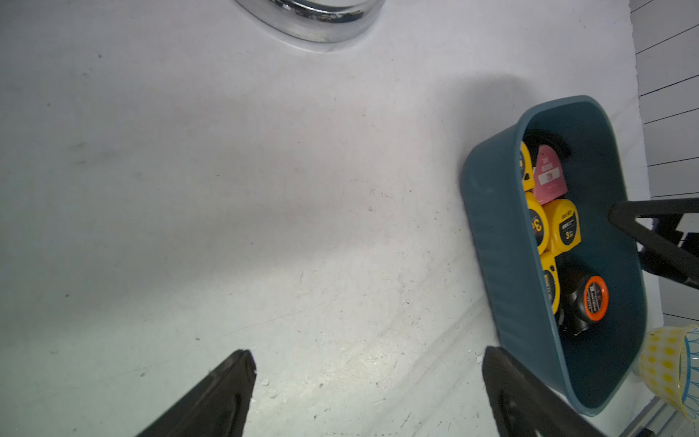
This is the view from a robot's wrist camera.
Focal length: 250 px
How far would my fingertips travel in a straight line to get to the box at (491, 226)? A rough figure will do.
Approximately 16cm.
